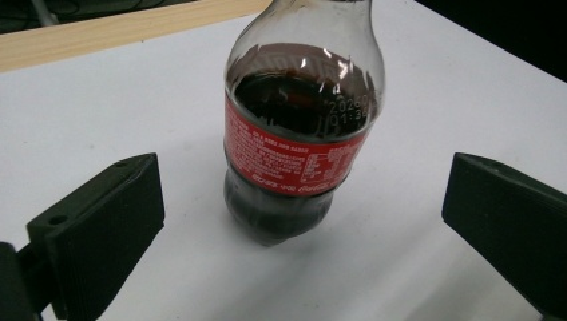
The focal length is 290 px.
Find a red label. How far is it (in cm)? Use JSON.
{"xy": [296, 169], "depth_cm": 10.6}
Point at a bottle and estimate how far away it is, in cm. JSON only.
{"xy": [294, 133], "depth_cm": 9.6}
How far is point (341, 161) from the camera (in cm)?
11.1
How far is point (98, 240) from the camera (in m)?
0.06
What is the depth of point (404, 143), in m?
0.24
